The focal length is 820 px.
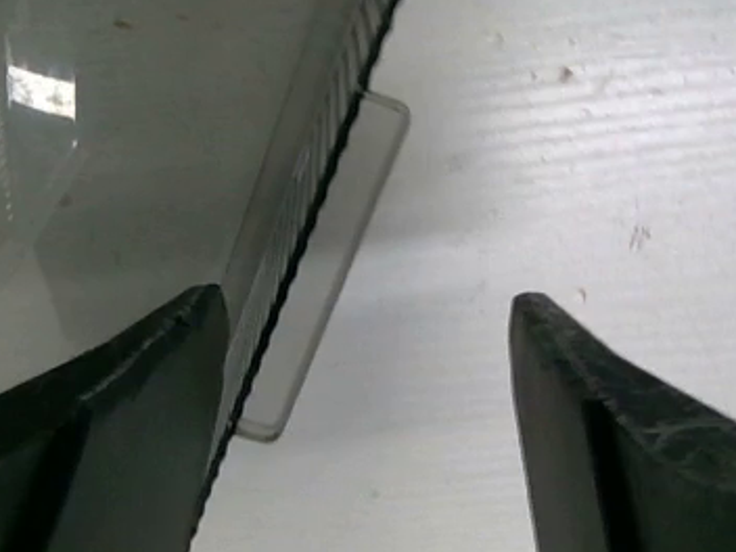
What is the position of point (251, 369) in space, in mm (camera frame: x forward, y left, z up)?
(210, 29, -23)

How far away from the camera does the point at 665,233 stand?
0.194 meters

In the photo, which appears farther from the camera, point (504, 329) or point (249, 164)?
point (504, 329)

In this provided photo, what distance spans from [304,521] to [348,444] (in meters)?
0.029

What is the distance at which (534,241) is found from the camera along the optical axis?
0.195 m

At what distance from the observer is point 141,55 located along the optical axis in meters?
0.173

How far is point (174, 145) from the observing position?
18.2 cm

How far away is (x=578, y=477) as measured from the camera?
0.306 feet

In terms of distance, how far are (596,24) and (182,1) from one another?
88 mm

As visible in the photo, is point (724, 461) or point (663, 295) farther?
point (663, 295)

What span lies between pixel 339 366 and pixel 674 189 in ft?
0.303

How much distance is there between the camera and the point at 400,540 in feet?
0.781

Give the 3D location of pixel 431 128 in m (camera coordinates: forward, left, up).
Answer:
(0.182, -0.014, 0.033)

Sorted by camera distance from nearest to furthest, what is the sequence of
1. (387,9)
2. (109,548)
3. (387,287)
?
(109,548) → (387,9) → (387,287)

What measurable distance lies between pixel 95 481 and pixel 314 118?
0.353 ft

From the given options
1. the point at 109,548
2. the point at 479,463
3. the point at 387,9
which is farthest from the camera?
the point at 479,463

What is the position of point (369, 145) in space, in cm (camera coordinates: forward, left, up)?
(18.3, 0.0, 2.9)

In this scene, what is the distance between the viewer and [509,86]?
0.177 metres

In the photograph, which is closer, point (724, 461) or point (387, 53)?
point (724, 461)

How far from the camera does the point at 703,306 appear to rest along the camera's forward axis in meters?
0.204

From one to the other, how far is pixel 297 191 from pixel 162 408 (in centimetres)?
8.4

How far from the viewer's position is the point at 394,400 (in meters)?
0.215

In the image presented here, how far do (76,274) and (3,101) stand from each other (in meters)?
0.044
